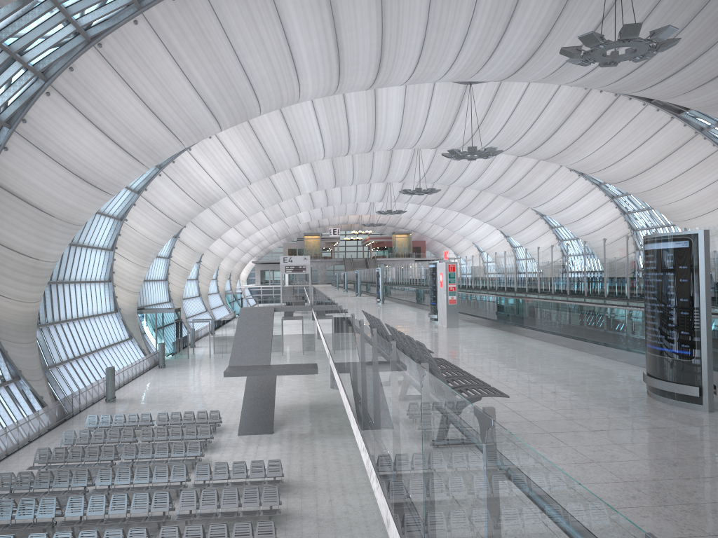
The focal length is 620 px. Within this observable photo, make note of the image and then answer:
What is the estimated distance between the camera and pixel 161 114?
2674cm

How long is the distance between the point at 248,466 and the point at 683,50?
2665cm

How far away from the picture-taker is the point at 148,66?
80.0ft

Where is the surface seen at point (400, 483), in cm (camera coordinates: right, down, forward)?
(23, 121, 350)

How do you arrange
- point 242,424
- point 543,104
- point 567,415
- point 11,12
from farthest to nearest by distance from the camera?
point 543,104 > point 242,424 > point 11,12 > point 567,415

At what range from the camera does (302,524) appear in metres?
16.2

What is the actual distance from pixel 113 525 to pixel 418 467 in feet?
53.0

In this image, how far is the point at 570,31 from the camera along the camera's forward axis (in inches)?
1108

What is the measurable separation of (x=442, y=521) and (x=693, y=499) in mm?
2427

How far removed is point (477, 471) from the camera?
1.93 metres

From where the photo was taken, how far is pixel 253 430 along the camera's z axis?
2589cm

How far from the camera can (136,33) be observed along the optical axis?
75.8ft

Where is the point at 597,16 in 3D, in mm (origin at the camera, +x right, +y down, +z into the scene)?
(10409, -11053, 27189)

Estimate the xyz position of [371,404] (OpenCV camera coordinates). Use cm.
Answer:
(10, 107, 490)

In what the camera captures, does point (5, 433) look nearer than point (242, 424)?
Yes

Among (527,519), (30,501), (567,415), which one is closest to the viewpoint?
(527,519)

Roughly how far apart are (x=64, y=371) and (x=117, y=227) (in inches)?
519

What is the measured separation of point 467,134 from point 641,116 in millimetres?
12221

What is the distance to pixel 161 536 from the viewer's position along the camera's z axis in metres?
13.9

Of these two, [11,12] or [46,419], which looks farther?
[46,419]

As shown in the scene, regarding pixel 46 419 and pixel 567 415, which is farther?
pixel 46 419

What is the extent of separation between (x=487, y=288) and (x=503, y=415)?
1639 centimetres

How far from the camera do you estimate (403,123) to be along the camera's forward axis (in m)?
45.2
